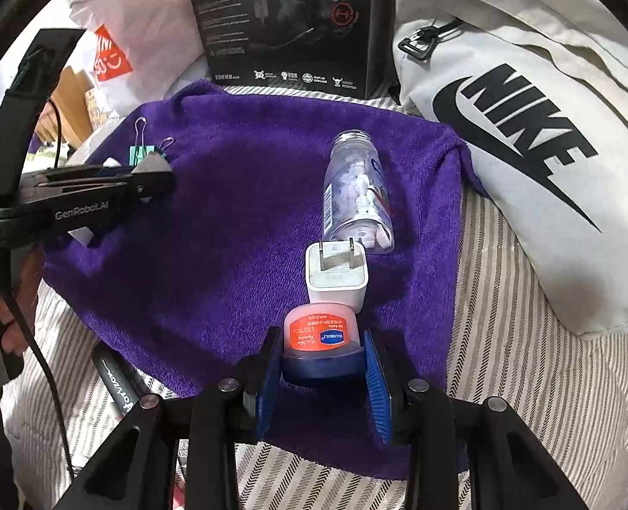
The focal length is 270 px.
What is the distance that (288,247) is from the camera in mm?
156

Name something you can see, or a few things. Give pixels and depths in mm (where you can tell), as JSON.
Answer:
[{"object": "squat lip-balm jar", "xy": [321, 341], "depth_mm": 103}, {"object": "white plug adapter", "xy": [336, 276], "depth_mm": 114}, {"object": "clear bottle", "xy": [359, 198]}]

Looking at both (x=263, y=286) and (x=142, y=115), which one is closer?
(x=263, y=286)

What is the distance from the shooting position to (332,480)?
9.6 centimetres

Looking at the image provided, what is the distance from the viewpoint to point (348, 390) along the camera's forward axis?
4.53 inches

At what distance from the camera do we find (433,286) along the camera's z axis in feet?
0.364

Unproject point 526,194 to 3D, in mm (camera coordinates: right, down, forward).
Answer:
(127, -38, 120)

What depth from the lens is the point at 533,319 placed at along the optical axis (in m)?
0.126

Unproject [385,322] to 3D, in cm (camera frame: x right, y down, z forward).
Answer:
(3.7, 3.5, 13.0)

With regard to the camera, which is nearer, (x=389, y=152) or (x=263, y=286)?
(x=263, y=286)

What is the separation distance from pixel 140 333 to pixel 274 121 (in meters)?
0.187

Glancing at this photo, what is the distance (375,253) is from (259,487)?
0.145 m

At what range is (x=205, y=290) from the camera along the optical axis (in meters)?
0.146

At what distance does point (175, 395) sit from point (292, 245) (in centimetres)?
11.3

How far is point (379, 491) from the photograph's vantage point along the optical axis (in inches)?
3.55

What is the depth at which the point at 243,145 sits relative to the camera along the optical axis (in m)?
0.206

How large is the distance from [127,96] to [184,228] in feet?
0.911

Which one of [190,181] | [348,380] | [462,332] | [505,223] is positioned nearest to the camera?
[348,380]
